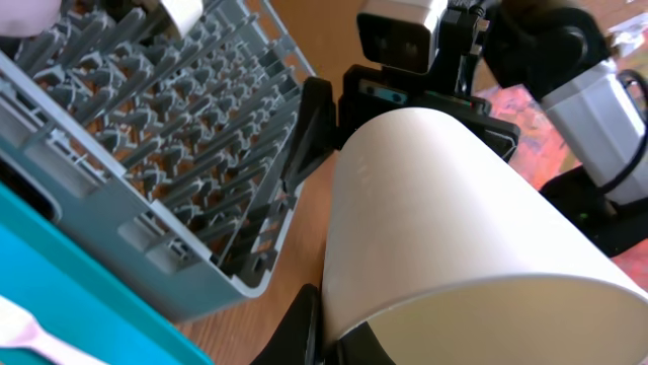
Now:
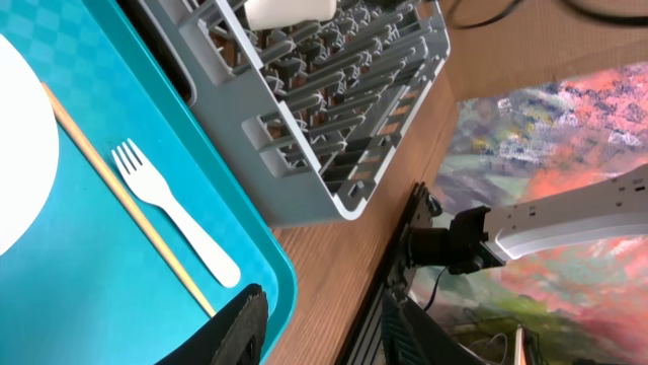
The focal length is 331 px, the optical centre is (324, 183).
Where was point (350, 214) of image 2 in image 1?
[254, 291]
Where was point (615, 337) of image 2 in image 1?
hidden
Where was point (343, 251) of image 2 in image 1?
[269, 323]
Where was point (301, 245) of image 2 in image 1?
[219, 332]
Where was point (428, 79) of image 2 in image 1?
hidden
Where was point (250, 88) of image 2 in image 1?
[117, 195]
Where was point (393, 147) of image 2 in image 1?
[290, 210]
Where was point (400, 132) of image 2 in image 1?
[295, 193]
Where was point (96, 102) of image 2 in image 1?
out of view
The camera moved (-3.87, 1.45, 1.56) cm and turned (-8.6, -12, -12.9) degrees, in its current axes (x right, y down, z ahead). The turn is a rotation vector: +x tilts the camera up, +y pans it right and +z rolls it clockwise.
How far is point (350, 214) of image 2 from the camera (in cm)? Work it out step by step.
Same point in image 1: (254, 291)
Lens distortion: small
With the camera's turn undone = (254, 291) rotated by (8.6, 12, 12.9) degrees = (310, 227)
Shift in x = 310 - 350 = -40 px
Pixels from centre = 310 - 324 = -14 px
Depth = (focal length * move right - pixels from centre * move ahead) / shift = (331 * (-3.87) - (-14) * 1.56) / (-40) = (-1280.97 - (-21.84)) / (-40) = -1259.13 / (-40) = 31.5 cm
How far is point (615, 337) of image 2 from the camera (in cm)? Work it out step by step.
Same point in image 1: hidden, so can't triangulate
Depth: about 109.9 cm
